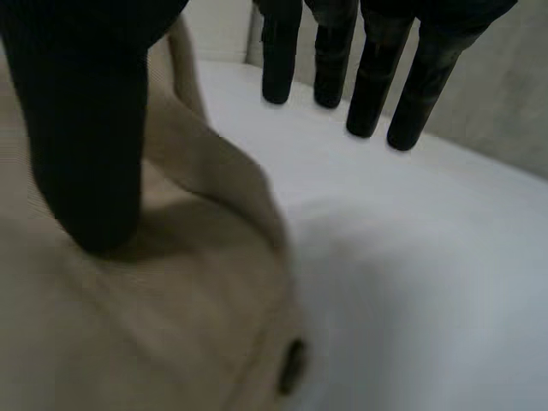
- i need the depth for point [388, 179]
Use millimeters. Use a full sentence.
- The z-distance from the camera to point [388, 179] is 347 millimeters.
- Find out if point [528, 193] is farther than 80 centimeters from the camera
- No.
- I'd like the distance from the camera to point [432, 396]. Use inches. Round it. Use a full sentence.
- The distance from the camera to point [432, 396] is 5 inches.
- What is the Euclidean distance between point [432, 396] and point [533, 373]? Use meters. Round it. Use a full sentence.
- Between point [432, 396] and point [533, 373], the distance is 0.06 meters.
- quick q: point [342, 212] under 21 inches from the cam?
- Yes.
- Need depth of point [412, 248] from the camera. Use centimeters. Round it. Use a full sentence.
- The distance from the camera to point [412, 248] is 24 centimeters.
